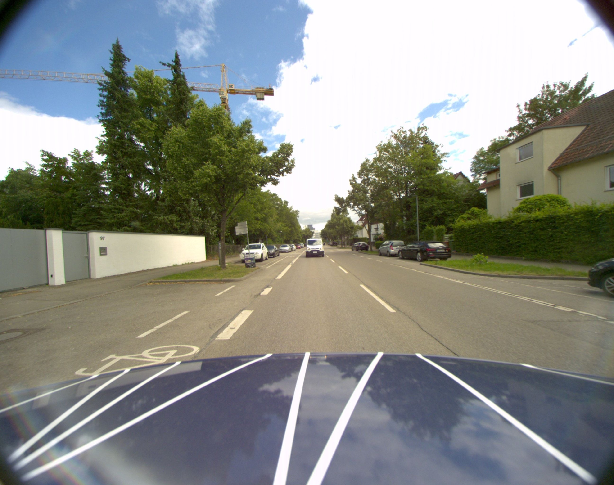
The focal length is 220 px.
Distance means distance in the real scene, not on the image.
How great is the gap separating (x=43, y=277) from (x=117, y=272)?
2.88 m

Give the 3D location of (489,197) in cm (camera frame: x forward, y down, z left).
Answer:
(1996, -439, -1674)

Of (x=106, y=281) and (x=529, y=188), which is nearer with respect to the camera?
(x=106, y=281)

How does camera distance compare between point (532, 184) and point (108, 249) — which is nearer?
point (108, 249)

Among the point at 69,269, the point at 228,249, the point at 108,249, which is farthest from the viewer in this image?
the point at 228,249

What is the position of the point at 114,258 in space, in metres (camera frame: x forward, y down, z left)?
(10.94, 0.68, 9.82)

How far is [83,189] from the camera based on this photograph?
20.9 meters

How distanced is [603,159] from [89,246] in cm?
2738

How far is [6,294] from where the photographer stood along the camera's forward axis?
7210mm

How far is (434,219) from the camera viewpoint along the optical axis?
23459mm

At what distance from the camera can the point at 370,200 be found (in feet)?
94.3

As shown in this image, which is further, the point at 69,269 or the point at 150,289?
the point at 69,269

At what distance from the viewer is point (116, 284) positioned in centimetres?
927

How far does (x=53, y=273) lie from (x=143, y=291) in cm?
367

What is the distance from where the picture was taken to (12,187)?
18.0 meters

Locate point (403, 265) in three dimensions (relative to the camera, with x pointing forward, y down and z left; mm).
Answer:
(13654, 1324, -6046)

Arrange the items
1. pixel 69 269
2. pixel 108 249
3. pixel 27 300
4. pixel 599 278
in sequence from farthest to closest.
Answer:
pixel 108 249 > pixel 69 269 > pixel 27 300 > pixel 599 278

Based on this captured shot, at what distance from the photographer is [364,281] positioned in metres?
8.85

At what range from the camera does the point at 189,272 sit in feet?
42.4

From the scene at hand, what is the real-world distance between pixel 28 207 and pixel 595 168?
41518 millimetres

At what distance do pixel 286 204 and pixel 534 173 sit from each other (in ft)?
174

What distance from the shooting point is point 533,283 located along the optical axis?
7.46 m

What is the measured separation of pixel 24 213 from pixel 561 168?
4236 cm
